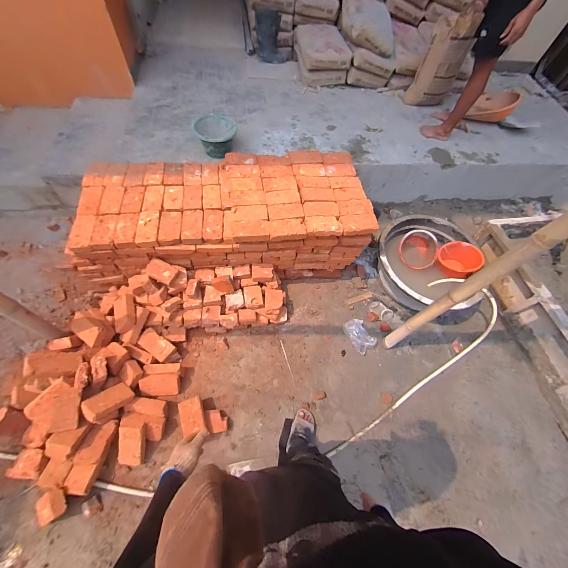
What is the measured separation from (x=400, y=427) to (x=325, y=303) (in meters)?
0.857

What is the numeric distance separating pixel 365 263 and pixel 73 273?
80.73 inches

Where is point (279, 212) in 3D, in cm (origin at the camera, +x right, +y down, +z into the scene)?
(-2.3, -40.2, 148.5)

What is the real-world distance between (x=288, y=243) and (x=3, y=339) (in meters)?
1.766

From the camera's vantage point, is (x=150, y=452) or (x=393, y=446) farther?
(x=393, y=446)

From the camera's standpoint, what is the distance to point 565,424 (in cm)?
158.7

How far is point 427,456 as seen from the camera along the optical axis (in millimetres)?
1491

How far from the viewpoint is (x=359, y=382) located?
162.3 cm

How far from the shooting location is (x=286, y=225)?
56.82 inches

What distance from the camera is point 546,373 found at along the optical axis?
166.8 centimetres

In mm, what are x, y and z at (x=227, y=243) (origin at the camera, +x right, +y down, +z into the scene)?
(-310, -226, 1453)

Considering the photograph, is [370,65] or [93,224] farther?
[370,65]

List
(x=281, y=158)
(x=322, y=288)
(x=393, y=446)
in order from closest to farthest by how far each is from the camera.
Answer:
1. (x=393, y=446)
2. (x=281, y=158)
3. (x=322, y=288)

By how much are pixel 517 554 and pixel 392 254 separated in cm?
174.4

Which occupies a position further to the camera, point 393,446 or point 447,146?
point 447,146

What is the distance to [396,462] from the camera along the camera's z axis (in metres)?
1.453

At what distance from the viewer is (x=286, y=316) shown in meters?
1.703

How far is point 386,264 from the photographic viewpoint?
167.1cm

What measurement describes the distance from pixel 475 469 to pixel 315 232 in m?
1.613

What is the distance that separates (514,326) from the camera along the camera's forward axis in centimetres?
183.2

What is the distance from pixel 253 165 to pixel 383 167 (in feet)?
3.346

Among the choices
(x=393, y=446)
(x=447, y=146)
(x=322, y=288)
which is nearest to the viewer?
(x=393, y=446)

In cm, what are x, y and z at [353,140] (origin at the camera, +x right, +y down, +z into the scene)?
(52.0, -107.7, 198.6)
